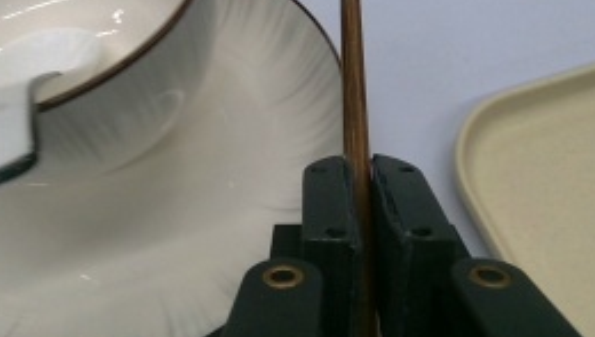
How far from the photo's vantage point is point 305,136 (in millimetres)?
181

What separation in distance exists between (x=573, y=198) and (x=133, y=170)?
0.525ft

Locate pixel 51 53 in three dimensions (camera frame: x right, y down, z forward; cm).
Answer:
(-9.1, -4.3, 18.6)

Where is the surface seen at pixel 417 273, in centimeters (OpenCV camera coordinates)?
(1.7, 1.5, 7.2)

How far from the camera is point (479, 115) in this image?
18.3cm

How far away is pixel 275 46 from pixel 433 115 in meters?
0.070

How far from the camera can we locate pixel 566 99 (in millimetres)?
195

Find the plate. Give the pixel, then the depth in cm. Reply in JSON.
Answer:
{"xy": [200, 239], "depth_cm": 17.1}

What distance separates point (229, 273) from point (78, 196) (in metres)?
0.065

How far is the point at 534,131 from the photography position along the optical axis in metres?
0.190

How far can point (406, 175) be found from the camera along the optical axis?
0.090m

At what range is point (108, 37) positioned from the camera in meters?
0.193

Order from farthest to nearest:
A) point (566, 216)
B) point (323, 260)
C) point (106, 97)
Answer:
point (566, 216)
point (106, 97)
point (323, 260)

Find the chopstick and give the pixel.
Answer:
(353, 67)

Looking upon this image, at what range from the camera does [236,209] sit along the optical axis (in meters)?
0.176

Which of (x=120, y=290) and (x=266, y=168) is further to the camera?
(x=266, y=168)

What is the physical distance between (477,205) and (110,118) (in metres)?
0.119

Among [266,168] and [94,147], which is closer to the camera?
[94,147]

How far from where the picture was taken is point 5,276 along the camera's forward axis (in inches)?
6.54
